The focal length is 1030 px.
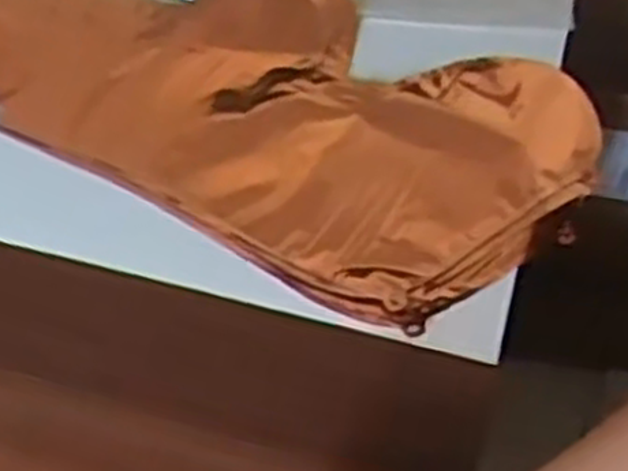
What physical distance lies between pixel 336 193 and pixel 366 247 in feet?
0.131

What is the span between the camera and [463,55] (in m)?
0.688

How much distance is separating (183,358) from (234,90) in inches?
7.93

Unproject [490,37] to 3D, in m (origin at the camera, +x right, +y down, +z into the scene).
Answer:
(0.117, -0.132, 0.683)

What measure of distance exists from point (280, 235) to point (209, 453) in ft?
0.437

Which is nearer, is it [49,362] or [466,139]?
[49,362]

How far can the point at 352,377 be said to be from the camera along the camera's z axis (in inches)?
19.80

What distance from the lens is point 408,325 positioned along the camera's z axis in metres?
0.524

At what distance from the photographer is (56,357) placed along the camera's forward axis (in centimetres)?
51.6

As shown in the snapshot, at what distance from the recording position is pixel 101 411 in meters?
0.497

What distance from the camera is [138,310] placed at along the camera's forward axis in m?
0.529

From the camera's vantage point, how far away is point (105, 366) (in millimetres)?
511

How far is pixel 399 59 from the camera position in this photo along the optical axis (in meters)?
0.688

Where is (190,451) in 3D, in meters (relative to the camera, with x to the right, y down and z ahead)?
(-0.058, 0.100, 0.482)

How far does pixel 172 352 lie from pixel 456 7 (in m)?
0.324

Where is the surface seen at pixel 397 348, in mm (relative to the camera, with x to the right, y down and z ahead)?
(42, 57, 520)

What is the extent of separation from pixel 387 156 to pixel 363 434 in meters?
0.179

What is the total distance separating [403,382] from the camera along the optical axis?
500mm

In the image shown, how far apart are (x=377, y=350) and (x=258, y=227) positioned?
100mm

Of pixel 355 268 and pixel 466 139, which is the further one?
pixel 466 139
